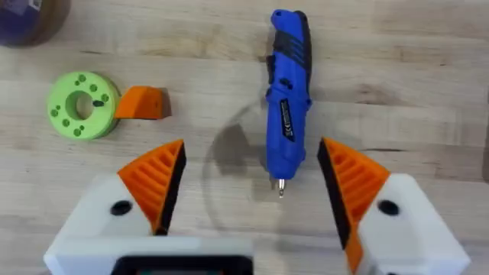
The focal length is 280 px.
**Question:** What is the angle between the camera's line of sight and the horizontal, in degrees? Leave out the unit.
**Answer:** 86

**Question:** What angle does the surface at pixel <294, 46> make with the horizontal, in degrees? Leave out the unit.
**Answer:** 2

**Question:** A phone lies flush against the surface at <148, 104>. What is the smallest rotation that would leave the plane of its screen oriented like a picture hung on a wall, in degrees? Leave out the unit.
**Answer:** 2

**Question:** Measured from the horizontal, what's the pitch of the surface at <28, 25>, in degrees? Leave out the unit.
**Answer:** 84

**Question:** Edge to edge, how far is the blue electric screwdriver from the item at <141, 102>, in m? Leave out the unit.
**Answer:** 0.131

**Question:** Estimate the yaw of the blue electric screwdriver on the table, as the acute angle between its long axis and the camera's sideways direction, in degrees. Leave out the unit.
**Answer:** 90

